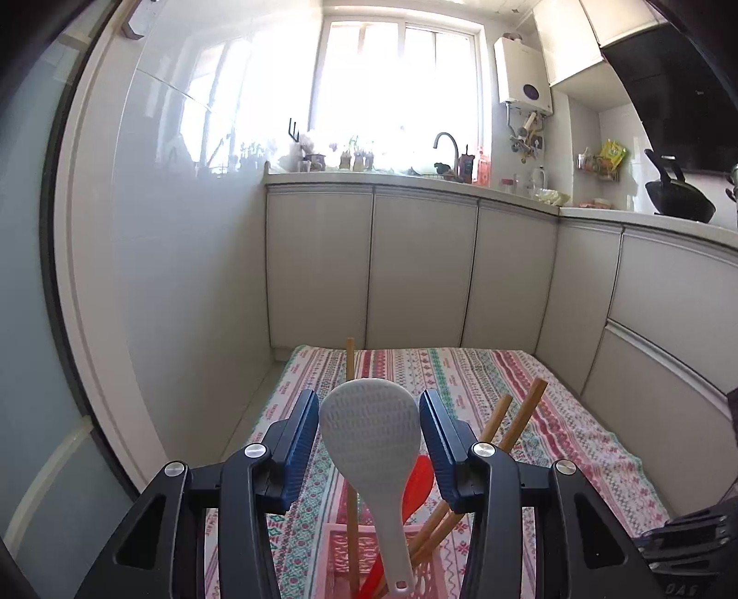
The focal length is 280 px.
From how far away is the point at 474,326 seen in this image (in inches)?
45.10

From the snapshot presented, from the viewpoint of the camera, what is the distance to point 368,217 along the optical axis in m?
0.989

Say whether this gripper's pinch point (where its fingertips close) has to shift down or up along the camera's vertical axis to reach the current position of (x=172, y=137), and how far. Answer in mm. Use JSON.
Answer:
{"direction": "up", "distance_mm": 392}

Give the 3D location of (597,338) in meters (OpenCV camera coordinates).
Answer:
(0.814, 0.054, 0.781)

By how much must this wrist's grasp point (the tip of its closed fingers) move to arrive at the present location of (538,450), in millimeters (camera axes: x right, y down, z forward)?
(259, 161, 222)

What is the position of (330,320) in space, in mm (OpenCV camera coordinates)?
(-158, -15, 1125)

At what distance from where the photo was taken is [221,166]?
0.581 metres

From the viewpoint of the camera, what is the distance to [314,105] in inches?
53.40

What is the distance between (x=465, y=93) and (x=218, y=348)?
1978mm

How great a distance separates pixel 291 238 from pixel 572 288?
3.702 feet

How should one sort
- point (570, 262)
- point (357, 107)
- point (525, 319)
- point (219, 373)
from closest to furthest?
point (219, 373) < point (570, 262) < point (525, 319) < point (357, 107)

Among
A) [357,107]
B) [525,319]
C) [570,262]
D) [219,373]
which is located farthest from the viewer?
[357,107]

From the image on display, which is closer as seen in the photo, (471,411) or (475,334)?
(471,411)

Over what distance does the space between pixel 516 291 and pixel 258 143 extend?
3.812ft

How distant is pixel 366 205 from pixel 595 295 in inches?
36.00

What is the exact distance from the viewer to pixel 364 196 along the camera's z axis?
3.158ft

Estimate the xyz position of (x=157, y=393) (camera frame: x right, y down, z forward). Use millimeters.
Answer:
(-404, 133, 415)

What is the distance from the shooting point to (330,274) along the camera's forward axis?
3.479 ft

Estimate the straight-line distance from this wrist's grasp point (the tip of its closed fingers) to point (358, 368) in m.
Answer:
0.444

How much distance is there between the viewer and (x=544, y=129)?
4.058ft

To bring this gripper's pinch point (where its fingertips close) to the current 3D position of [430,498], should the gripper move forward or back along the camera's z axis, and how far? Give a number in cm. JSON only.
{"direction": "forward", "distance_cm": 15.3}

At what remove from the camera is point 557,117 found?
1081 millimetres

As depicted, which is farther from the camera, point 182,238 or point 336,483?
point 182,238

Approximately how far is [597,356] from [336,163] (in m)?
1.582

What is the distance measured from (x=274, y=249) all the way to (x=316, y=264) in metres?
0.176

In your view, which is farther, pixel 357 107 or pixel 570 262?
pixel 357 107

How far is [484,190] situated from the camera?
944mm
